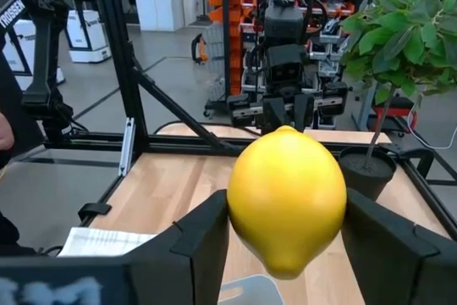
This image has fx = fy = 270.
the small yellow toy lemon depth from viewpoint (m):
0.08
